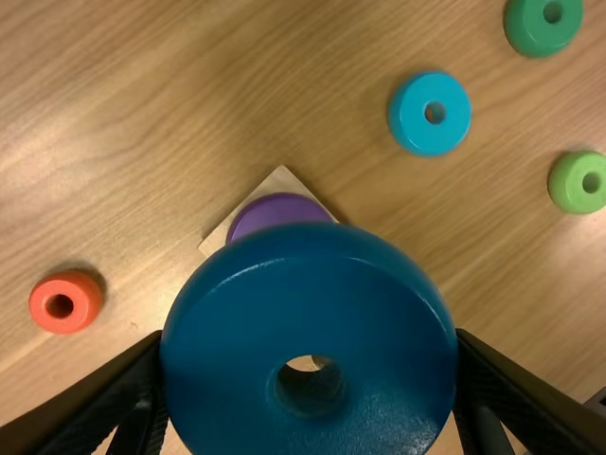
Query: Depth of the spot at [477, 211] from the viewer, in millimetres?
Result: Roughly 308 millimetres
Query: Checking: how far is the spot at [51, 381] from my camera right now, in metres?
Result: Roughly 0.268 metres
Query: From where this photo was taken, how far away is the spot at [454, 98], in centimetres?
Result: Roughly 27.2 centimetres
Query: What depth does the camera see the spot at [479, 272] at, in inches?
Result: Roughly 12.4 inches
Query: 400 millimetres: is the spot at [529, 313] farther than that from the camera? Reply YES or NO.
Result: NO
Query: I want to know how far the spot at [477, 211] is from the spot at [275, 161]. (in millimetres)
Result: Roughly 173 millimetres
